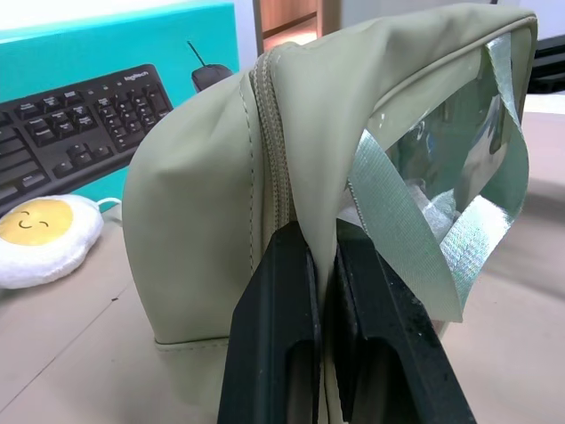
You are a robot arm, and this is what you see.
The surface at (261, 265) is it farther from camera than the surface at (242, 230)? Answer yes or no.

No.

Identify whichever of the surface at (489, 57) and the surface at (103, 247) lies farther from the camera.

The surface at (103, 247).

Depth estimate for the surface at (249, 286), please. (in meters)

0.066m.

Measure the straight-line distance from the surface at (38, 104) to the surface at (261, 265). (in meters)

0.282m.

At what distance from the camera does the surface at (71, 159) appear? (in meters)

0.292m.

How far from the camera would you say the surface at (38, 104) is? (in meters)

0.264m.

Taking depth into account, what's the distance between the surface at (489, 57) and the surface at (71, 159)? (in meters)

0.306m.

